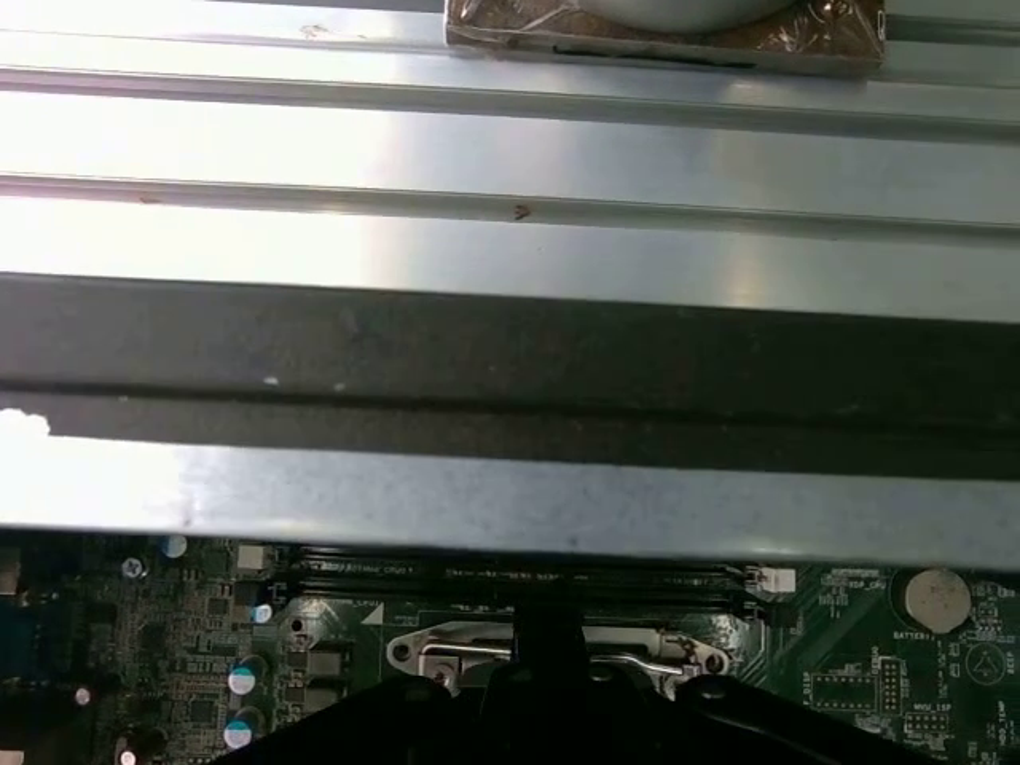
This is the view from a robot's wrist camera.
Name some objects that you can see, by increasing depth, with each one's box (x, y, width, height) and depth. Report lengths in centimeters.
1. green computer motherboard: [0, 536, 1020, 229], 18.8 cm
2. clear plastic package: [446, 0, 439, 75], 22.7 cm

